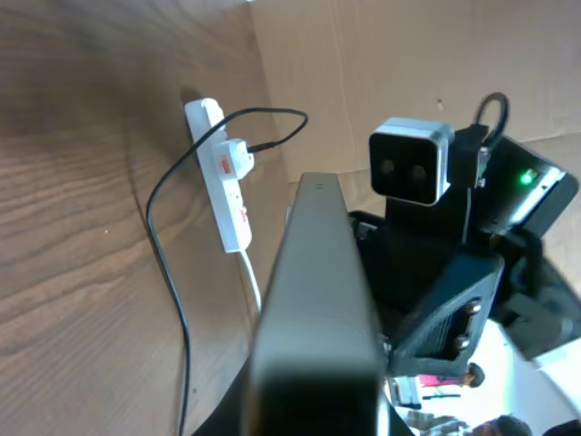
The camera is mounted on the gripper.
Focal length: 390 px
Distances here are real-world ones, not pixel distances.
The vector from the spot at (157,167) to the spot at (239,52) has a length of 41.8 centimetres.
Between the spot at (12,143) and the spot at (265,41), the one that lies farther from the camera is the spot at (265,41).
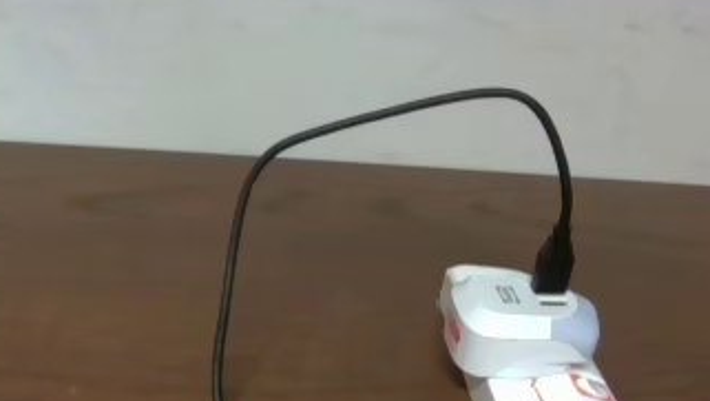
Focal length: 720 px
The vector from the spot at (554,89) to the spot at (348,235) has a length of 23.3 centimetres.
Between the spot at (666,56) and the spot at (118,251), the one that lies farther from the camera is the spot at (666,56).
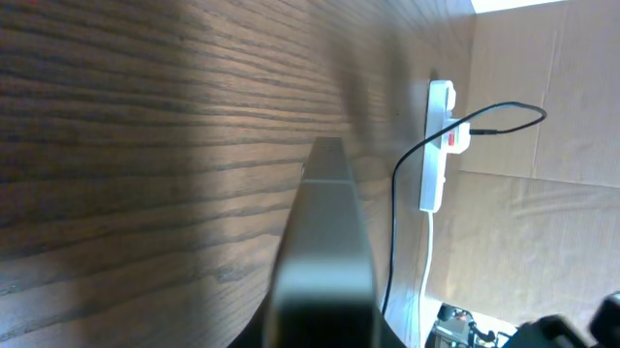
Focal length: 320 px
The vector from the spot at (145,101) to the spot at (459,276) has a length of 100.6 centimetres.
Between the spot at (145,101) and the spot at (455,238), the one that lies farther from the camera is the spot at (455,238).
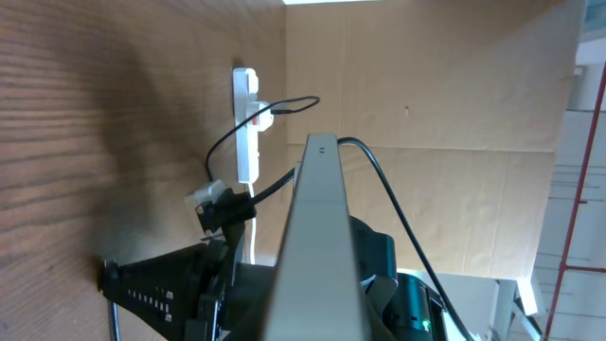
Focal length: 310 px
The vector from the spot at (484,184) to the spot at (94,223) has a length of 97.9 centimetres.
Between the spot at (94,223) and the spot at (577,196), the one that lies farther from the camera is the spot at (577,196).
